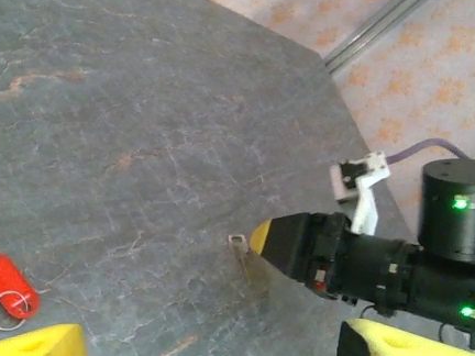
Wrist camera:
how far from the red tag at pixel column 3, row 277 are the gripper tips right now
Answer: 229 millimeters
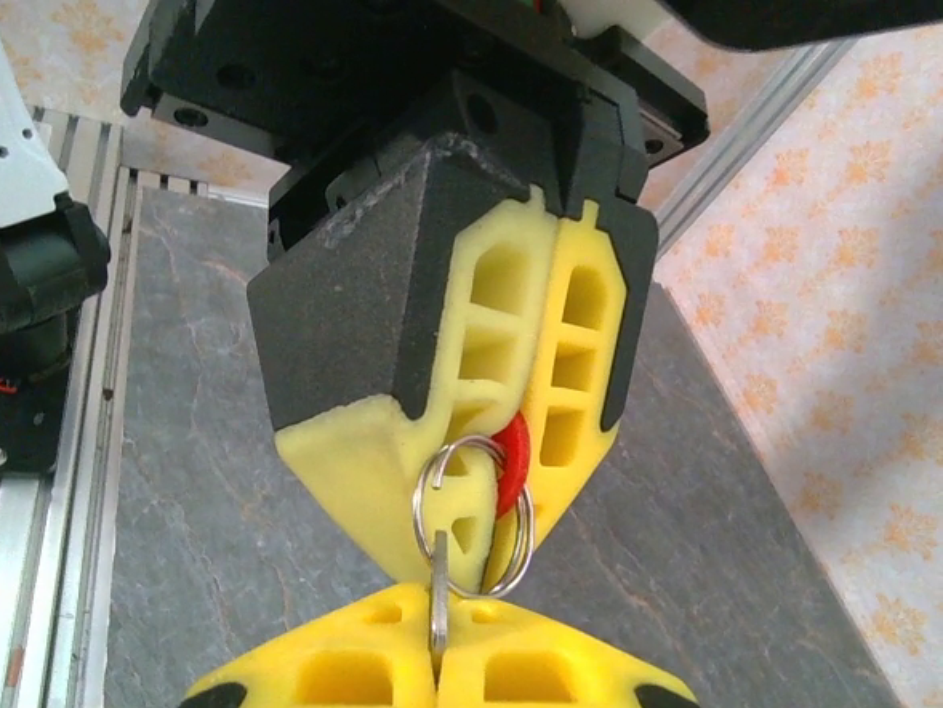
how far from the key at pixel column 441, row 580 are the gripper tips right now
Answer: 12 millimeters
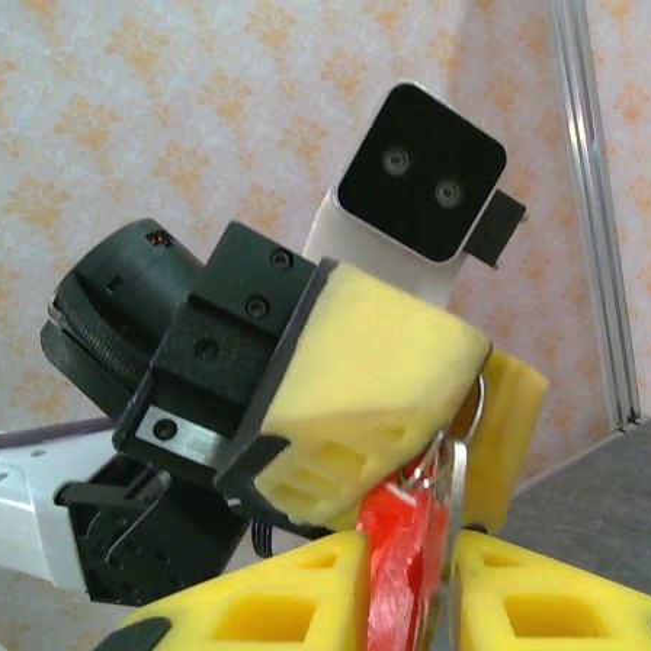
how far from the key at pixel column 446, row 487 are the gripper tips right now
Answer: 18 millimeters
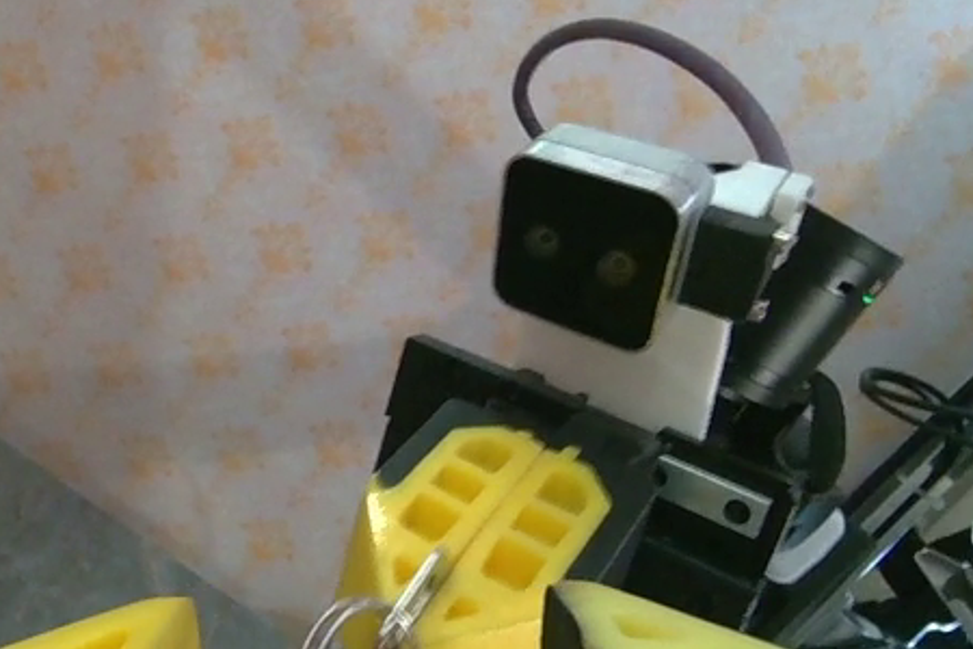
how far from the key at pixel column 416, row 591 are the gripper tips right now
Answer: 60 millimeters
